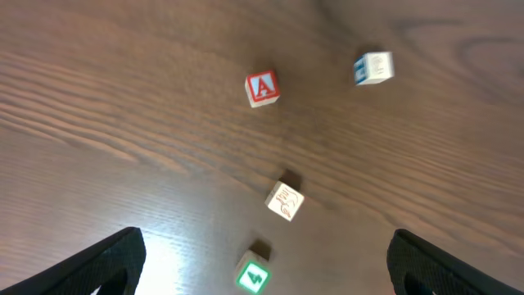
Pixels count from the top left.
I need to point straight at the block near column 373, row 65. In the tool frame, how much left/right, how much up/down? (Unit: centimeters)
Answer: 12.6 centimeters right, then 2.4 centimeters up
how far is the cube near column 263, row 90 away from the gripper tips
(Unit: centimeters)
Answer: 21.2 centimeters
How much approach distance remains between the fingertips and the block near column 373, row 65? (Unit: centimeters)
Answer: 24.4 centimeters
